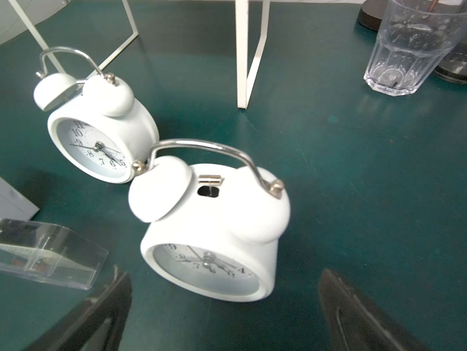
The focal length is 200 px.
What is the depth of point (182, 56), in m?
0.39
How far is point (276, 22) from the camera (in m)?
0.44
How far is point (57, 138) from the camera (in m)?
0.18
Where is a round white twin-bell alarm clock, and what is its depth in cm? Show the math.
Location: (216, 210)
Endpoints: (128, 201), (280, 235)
Size in pixels = √((280 - 128)² + (235 - 201)²) = 156 px
Real size ≈ 8.0 cm
Depth = focal length · real size / size in pixels = 200 · 8.0 / 156 = 10.3 cm
